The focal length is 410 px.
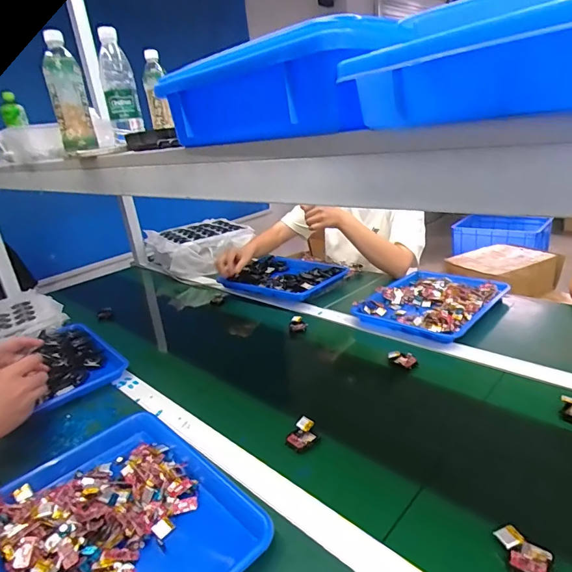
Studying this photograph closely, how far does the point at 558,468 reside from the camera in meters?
0.501

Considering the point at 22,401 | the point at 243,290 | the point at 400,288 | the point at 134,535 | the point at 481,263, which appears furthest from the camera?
the point at 481,263

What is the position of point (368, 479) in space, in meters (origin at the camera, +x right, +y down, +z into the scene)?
(0.104, 0.246, 0.522)

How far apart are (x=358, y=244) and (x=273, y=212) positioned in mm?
1474

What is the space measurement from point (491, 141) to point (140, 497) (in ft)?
1.740

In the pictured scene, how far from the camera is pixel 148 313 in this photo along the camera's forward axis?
1587 mm

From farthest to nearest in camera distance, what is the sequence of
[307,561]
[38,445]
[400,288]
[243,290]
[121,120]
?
[243,290] > [400,288] > [121,120] > [38,445] > [307,561]

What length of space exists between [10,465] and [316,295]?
693 mm

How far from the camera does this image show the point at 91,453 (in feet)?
1.991

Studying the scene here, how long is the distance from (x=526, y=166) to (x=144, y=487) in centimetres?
53.7

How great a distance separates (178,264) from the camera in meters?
1.337

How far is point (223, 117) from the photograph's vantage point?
0.428 m

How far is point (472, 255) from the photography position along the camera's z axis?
2.389 metres

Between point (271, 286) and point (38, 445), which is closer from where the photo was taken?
point (38, 445)

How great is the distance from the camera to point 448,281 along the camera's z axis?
3.243 feet

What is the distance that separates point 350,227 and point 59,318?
0.786 metres

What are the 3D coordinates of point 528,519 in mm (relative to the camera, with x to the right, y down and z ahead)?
(282, 272, 479)

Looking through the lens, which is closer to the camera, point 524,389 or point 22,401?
point 22,401

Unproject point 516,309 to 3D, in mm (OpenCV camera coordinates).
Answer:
(496, 51, 885)

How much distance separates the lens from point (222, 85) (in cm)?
41.2

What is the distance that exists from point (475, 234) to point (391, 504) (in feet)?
8.023

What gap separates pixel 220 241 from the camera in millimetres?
1357

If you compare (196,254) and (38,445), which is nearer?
(38,445)
